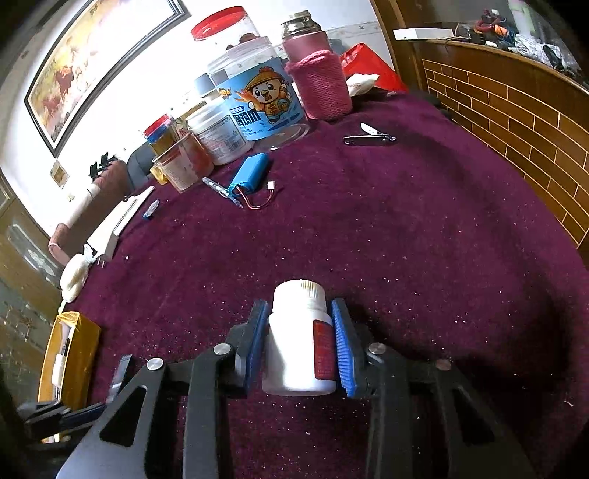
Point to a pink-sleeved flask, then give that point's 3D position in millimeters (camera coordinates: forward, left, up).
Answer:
(317, 69), at (229, -28, 237)

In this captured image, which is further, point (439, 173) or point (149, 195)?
point (149, 195)

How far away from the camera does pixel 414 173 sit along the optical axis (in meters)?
0.165

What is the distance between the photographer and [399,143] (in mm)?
194

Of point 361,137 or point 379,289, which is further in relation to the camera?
point 361,137

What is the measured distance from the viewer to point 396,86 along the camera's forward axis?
682mm

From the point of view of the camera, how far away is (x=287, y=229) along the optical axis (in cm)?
18.3

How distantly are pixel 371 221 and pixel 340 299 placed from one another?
0.069m

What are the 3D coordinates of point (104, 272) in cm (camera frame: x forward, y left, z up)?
(31.9, 37.0, -4.4)

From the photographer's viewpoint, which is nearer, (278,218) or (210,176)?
(278,218)

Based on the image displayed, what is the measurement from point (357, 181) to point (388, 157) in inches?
1.75

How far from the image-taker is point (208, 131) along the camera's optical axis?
0.955 feet

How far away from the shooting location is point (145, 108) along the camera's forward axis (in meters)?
1.167

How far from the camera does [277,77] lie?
0.224 metres

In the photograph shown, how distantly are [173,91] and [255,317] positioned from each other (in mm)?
1756

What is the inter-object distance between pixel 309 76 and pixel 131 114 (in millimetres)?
1775

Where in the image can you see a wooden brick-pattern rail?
(515, 121)

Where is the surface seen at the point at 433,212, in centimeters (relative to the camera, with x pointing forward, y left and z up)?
(13.6, -9.7, 2.6)

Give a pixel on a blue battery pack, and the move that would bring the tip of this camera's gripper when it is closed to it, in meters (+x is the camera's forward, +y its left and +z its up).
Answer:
[249,172], offset (0.113, 0.054, 0.123)

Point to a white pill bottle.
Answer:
(295, 343)

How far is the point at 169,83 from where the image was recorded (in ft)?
3.537
